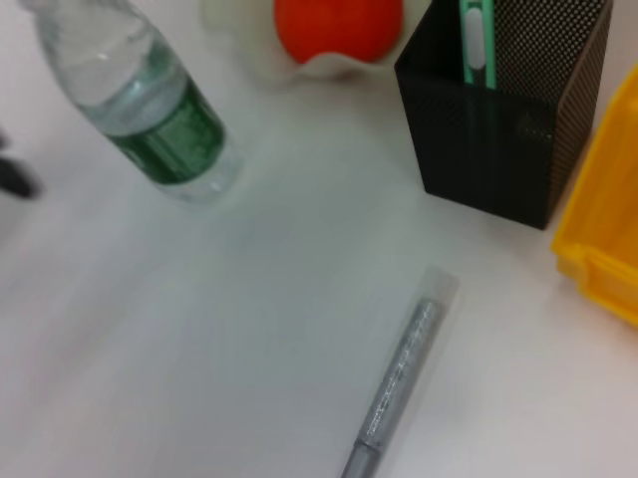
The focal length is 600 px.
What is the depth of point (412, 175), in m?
0.364
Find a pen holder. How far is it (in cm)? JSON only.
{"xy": [499, 149], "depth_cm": 28.0}
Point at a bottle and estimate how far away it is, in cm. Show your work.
Pixel: (114, 65)
Edges: (89, 119), (177, 57)
Span in the image = √((177 - 89)² + (119 - 57)²) = 108 px
Real span ≈ 5.7 cm
Distance = focal length · real span / span in the image = 600 · 5.7 / 108 = 31.7 cm
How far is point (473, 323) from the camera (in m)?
0.313
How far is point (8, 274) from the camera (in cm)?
41.6
